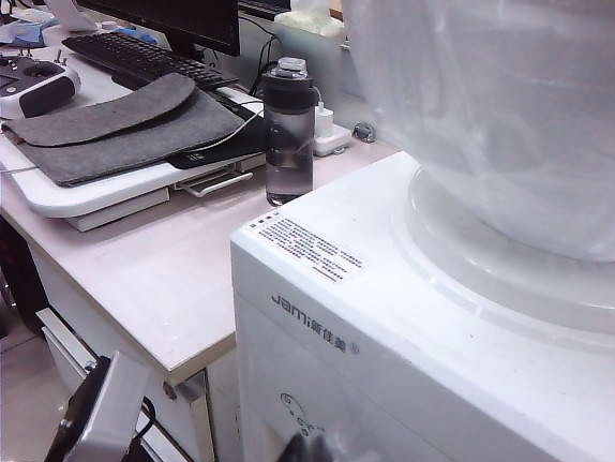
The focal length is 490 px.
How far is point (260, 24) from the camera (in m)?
1.03
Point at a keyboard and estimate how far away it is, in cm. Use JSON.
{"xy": [140, 59], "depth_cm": 97.4}
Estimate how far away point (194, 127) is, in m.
0.75
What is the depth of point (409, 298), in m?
0.26
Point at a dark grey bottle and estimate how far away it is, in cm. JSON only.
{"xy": [287, 133], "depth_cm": 66.3}
